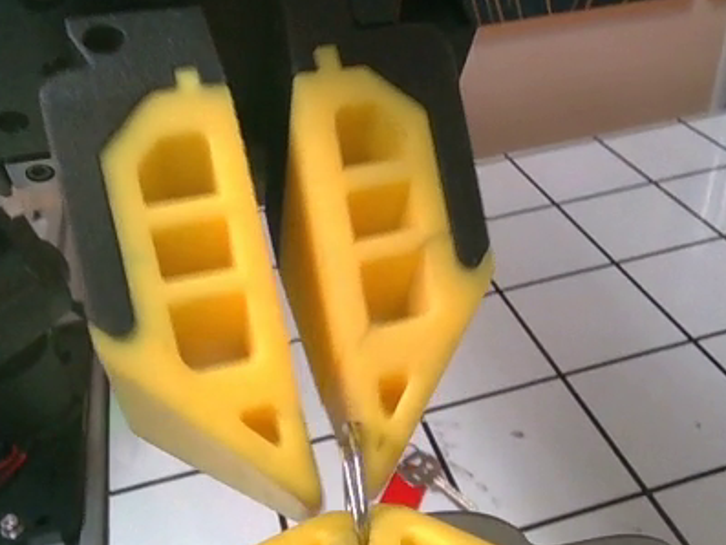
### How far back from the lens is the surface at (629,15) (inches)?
About 30.9 inches.

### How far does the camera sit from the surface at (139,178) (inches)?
About 3.9 inches.

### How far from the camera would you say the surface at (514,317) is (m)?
About 0.539 metres.

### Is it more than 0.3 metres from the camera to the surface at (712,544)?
Yes.

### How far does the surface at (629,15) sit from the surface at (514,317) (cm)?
About 43.3 centimetres.

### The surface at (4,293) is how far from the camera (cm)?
About 39.3 centimetres.

